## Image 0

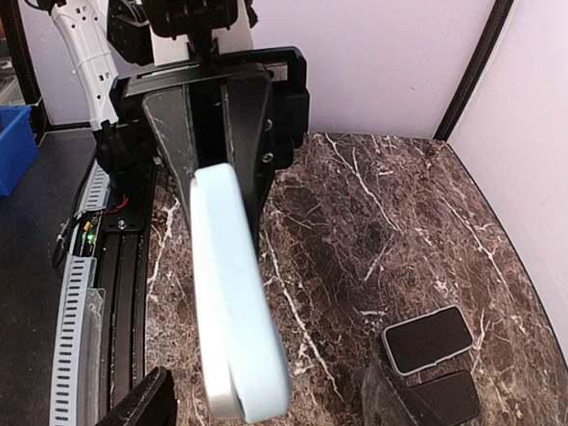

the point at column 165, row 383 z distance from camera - 3.3in
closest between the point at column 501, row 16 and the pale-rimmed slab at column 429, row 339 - the pale-rimmed slab at column 429, row 339
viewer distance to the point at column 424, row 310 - 18.3in
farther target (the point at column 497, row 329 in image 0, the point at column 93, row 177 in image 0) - the point at column 93, row 177 in image 0
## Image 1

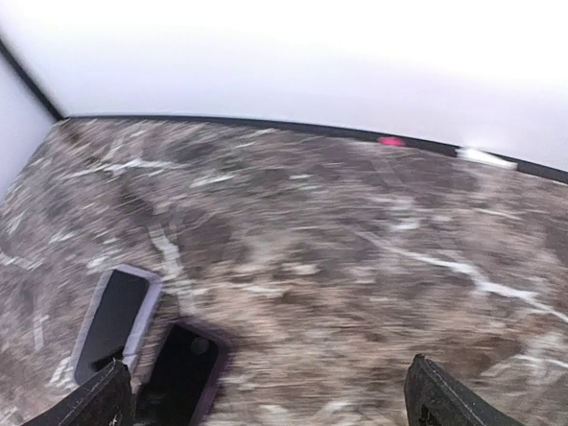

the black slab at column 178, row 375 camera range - 10.4in
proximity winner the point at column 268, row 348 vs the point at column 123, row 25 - the point at column 268, row 348
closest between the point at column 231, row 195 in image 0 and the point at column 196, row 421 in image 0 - the point at column 231, row 195 in image 0
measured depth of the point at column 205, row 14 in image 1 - 12.9in
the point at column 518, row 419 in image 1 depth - 7.4in
